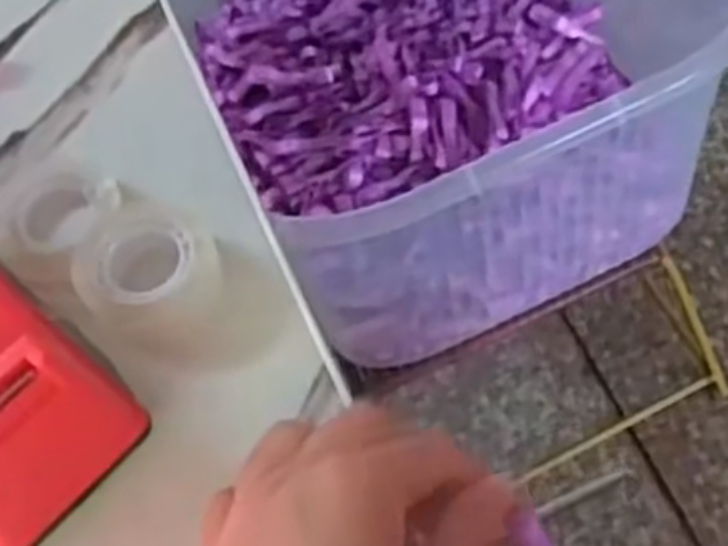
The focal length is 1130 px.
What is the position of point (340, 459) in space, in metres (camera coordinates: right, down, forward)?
(-0.006, 0.051, 0.316)

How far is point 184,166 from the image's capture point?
0.441m

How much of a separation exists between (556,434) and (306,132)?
466mm

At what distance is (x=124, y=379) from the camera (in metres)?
0.399

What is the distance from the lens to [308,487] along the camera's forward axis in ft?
1.040

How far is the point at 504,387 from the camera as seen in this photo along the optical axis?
1185 mm

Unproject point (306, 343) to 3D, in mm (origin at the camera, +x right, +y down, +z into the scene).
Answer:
(-19, 24, 399)

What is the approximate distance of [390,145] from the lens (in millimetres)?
821

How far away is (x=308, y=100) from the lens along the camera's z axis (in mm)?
868

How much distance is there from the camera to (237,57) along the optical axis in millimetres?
919

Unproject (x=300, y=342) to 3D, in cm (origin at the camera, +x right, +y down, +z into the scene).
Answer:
(-2.1, 2.4, 39.9)

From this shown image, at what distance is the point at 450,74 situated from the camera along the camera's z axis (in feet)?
2.713

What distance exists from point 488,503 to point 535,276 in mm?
453

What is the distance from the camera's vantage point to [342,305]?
759 mm
